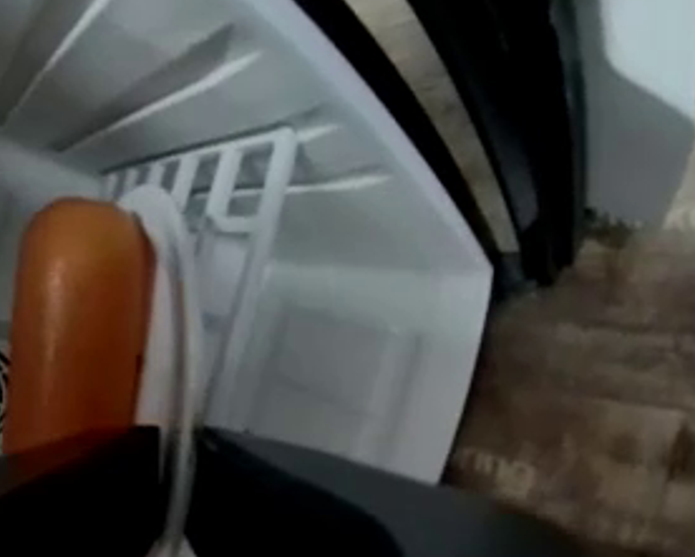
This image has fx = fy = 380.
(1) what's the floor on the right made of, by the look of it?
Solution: Wood, or a wood-look surface
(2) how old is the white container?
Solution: Can't tell from a photo
(3) Estimate how far from the lens the point at (x=225, y=187) is. Answer in metres. Digits only.
Solution: 0.134
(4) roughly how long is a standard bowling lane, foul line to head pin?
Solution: About 18 m (60 ft)
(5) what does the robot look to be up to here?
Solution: Probably moving an item into or out of a white bin
(6) Need to know if the orange sausage at (x=81, y=321) is further from the camera than the point at (x=421, y=323). True or false?
Solution: False.
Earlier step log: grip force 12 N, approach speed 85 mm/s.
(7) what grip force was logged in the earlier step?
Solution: The logged grip force was 12 N.
